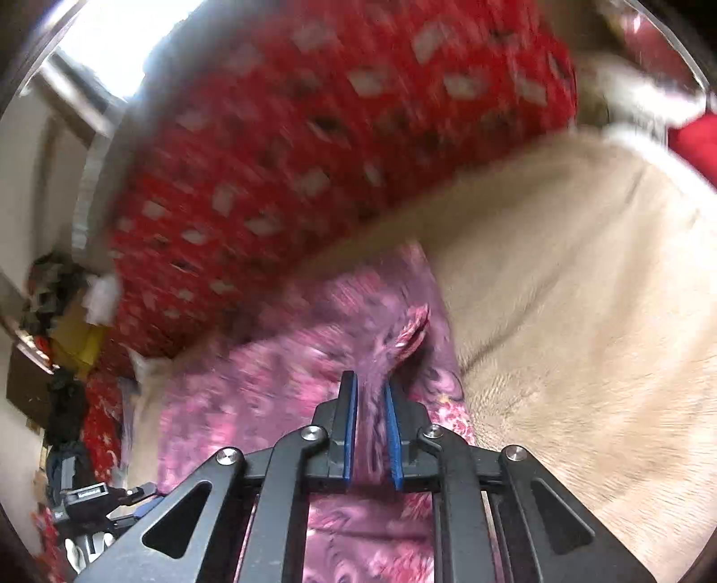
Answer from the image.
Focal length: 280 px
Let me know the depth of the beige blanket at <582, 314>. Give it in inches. From the lens, the beige blanket at <582, 314> is about 4.3 in away.
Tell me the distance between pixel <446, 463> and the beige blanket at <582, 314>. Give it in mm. The segment joining pixel <446, 463> and the beige blanket at <582, 314> has a length of 109 mm.
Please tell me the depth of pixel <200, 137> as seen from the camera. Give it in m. In this image, the depth of pixel <200, 137> is roughly 0.239 m.
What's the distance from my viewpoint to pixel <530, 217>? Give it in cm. From the lens, pixel <530, 217> is about 16.0 cm away.
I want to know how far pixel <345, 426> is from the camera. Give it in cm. From the viewpoint of this photo, pixel <345, 426> is 8.5 cm away.
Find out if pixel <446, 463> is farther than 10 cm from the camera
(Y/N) N
